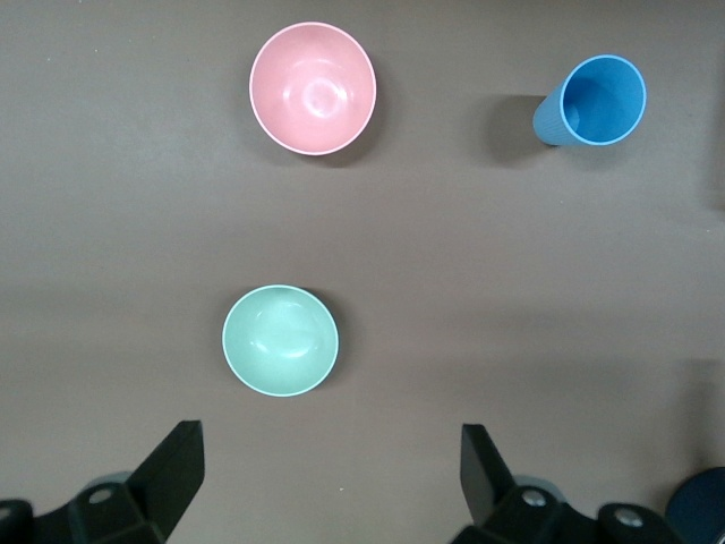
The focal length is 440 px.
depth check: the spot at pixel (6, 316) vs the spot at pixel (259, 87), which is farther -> The spot at pixel (6, 316)
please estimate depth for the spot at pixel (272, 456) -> 59.2 cm
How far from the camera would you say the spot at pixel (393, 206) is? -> 53.9 cm
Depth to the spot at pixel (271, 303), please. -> 54.5 cm
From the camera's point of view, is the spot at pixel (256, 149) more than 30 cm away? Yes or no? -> Yes
